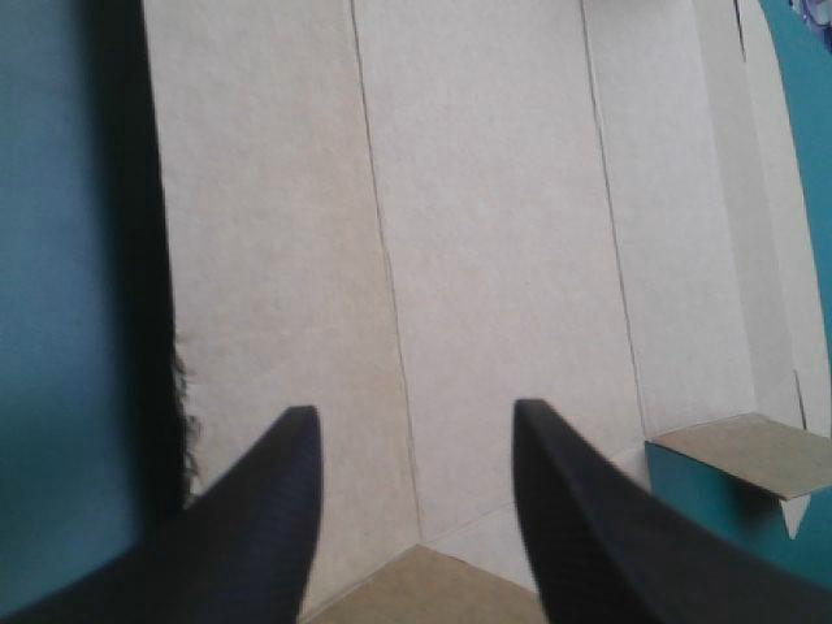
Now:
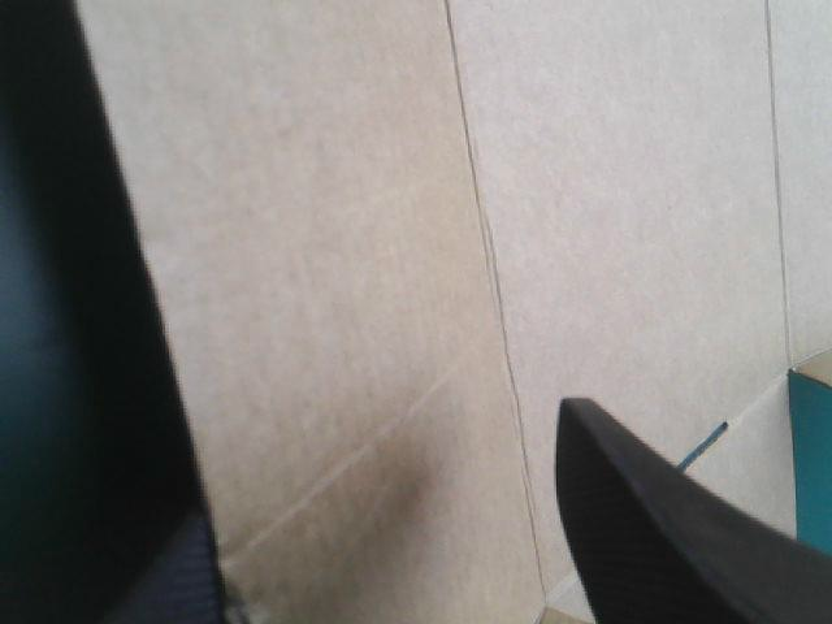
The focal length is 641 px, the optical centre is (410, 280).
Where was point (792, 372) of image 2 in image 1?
[648, 443]
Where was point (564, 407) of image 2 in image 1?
on the gripper
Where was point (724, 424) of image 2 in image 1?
hidden
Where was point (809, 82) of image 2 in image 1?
[644, 225]
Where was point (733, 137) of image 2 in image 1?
[580, 248]
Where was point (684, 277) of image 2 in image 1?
[541, 335]
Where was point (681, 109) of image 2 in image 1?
[535, 220]
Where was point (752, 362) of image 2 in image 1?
[607, 420]
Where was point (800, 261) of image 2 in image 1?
[647, 354]
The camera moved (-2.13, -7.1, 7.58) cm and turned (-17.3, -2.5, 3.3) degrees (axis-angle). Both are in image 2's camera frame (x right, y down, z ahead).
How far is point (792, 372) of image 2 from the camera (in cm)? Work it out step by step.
In image 1: (648, 443)
Lens distortion: small
Without the rotation = (648, 443) rotated by (17.3, 2.5, -3.3) degrees = (677, 233)
Disparity in y = 233 - 372 = -139 px
Pixels from centre = 233 - 280 = -47 px
Depth = (focal length × move down - pixels from centre × move ahead) / disparity = (641 × (-7.1) - (-47) × 7.58) / (-139) = (-4551.1 - (-356.26)) / (-139) = -4194.84 / (-139) = 30.2 cm
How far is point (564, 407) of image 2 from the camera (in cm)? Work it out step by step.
In image 1: it moves with the camera, so can't triangulate
Estimated depth ≈ 11.2 cm
